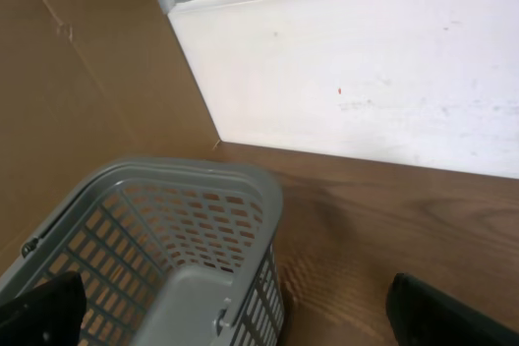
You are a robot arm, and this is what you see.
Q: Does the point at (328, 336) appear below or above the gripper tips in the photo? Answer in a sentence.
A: In the photo, the point at (328, 336) is below the gripper tips.
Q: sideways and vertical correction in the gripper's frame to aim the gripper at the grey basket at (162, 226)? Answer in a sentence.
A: You'd move 4.5 inches to the left and 9.0 inches down.
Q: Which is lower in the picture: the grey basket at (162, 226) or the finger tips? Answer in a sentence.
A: The finger tips are lower in the picture.
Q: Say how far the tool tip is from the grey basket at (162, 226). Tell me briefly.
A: My estimate: 17.4 inches.
